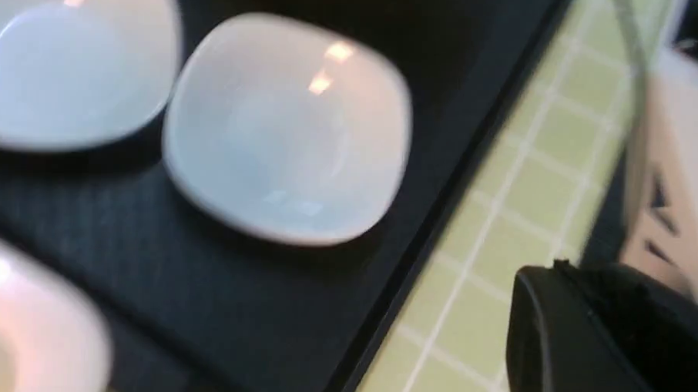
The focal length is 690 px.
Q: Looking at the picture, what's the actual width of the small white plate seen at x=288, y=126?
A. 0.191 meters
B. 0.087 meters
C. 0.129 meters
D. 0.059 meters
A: C
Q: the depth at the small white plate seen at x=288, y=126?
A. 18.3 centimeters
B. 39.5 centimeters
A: B
